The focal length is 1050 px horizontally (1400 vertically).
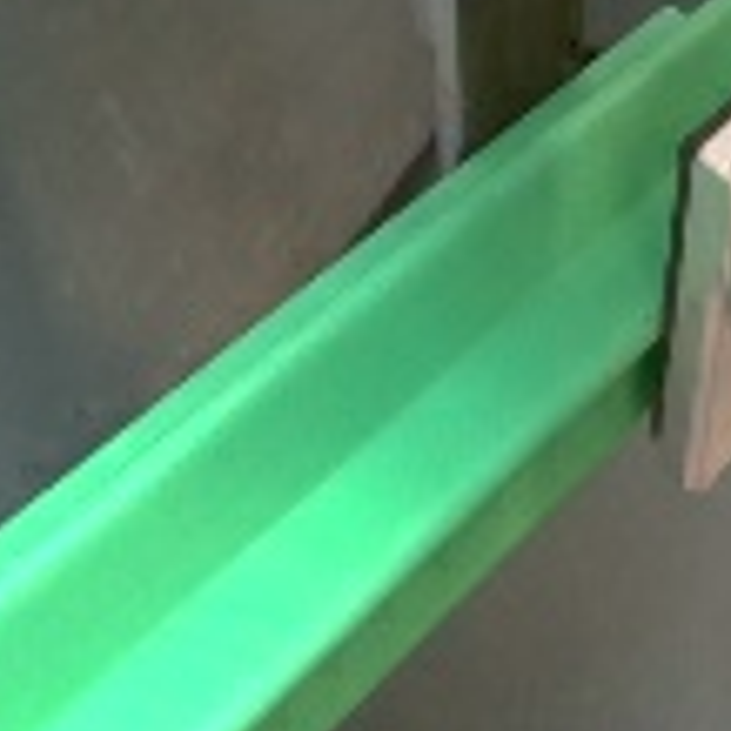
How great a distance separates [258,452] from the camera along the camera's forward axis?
12.1cm

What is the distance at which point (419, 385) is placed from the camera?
5.20 inches

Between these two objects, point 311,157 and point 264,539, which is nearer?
point 264,539

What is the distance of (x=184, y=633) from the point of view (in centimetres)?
11.8

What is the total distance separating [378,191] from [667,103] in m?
0.114

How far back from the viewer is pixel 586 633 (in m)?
0.199

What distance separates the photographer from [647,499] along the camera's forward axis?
8.39 inches

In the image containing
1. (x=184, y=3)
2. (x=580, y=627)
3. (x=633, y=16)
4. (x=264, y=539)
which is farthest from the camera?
(x=633, y=16)

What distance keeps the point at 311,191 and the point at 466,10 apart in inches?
4.01

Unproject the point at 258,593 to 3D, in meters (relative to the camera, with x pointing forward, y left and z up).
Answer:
(0.120, 0.012, -0.019)

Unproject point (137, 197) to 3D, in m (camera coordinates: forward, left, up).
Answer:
(0.224, 0.045, 0.024)

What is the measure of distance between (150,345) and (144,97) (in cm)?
3.8

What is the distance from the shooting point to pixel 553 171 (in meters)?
0.138

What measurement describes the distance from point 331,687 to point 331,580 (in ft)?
0.050

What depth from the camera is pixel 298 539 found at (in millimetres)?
123

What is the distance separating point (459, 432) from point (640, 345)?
27 mm

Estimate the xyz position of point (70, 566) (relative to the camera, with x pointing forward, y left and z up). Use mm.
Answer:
(112, 30, -16)

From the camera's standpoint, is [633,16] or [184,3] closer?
[184,3]

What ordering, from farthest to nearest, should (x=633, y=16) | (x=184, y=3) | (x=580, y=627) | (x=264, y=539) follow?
1. (x=633, y=16)
2. (x=184, y=3)
3. (x=580, y=627)
4. (x=264, y=539)

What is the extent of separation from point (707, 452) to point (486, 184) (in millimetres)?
40

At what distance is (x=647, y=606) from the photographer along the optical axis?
0.200 meters

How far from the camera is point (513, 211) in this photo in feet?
0.443
